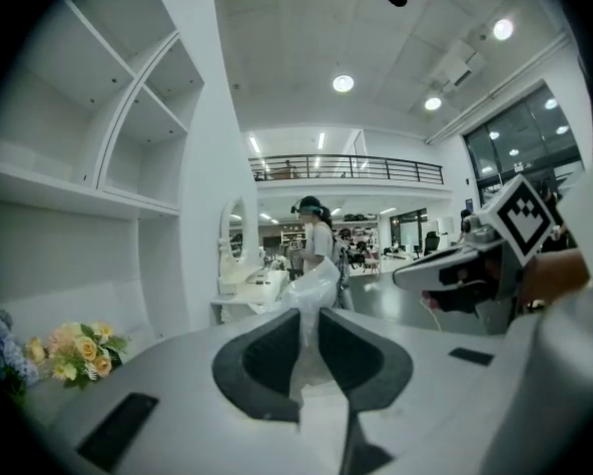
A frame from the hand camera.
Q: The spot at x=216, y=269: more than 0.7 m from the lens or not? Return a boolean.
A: True
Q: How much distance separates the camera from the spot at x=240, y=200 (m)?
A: 1.48
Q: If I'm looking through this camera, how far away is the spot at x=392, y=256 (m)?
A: 5.73
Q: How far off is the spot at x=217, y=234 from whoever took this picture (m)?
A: 1.15
